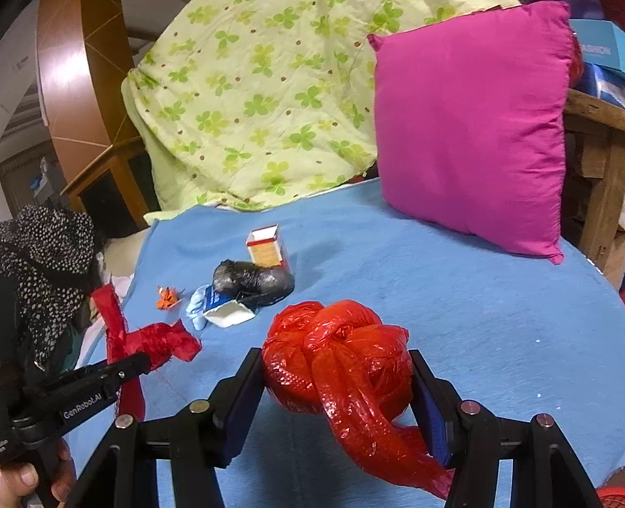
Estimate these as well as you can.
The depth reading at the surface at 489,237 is 33.7 centimetres.
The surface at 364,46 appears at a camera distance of 60.3 centimetres.
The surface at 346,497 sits 15.0 centimetres from the camera.
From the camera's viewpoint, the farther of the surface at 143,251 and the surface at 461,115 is the surface at 143,251.
